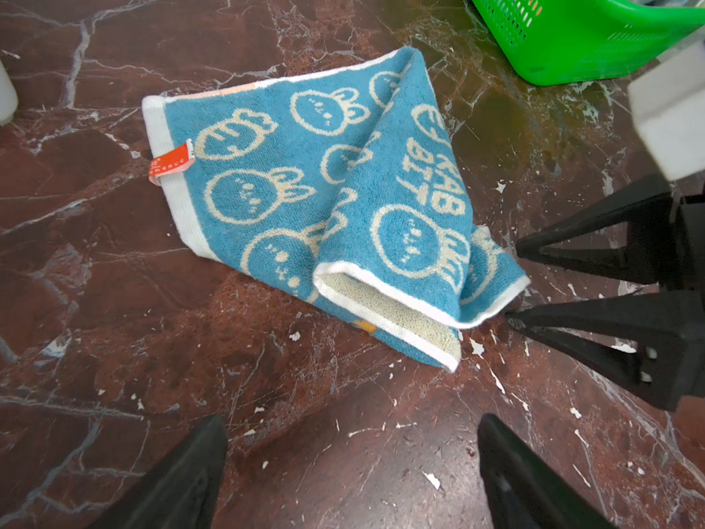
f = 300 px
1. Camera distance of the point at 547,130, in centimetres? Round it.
Around 31 centimetres
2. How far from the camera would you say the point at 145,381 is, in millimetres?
Around 160 millimetres
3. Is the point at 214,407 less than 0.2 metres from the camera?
Yes
